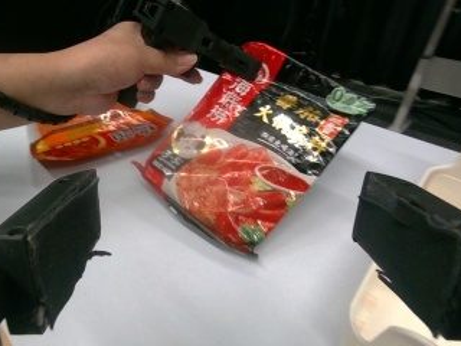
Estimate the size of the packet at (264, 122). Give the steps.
True span ≈ 19.9 cm
Endpoints: (185, 220), (309, 69)
Apparent span = √((309 - 185)² + (220 - 69)²) = 195 px
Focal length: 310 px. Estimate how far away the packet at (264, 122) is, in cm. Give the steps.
Depth = focal length · true span / apparent span = 310 · 19.9 / 195 = 31.6 cm
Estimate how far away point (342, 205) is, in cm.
33.2
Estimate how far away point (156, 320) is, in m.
0.239
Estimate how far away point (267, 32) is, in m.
1.478
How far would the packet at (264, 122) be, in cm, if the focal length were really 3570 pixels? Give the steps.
Depth = focal length · true span / apparent span = 3570 · 19.9 / 195 = 364.3 cm
